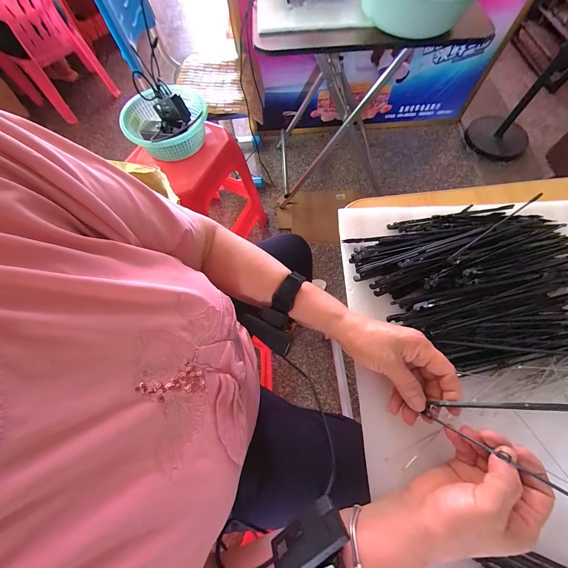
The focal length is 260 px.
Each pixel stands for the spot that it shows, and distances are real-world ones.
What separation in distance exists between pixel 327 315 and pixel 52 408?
0.800ft

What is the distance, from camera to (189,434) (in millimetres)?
205

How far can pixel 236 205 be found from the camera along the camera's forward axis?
51.88 inches

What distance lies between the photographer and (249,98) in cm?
103.5

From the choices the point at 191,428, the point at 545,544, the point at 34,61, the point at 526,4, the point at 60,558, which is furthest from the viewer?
the point at 34,61

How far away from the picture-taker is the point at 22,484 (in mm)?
129

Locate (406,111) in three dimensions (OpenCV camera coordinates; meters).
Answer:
(0.648, -0.910, 1.365)

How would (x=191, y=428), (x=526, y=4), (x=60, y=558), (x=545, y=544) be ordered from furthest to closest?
(x=526, y=4)
(x=545, y=544)
(x=191, y=428)
(x=60, y=558)

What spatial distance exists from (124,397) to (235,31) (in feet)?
4.00

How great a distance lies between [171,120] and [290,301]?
765 mm

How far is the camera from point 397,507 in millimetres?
248

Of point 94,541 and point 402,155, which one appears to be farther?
point 402,155

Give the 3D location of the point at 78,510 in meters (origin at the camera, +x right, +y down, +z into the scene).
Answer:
(-0.115, 0.126, 0.144)

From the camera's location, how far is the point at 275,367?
1017 mm

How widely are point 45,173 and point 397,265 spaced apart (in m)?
0.35

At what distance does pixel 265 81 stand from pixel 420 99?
79.5 centimetres

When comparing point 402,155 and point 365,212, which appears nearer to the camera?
point 365,212

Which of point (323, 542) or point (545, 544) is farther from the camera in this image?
point (545, 544)

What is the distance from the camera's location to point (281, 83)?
1216 mm

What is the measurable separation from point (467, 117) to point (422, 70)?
19.00 inches

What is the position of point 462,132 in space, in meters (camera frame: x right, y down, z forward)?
(1.009, -0.859, 1.464)

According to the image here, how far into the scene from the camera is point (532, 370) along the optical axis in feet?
0.98

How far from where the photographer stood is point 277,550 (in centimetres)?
23.3
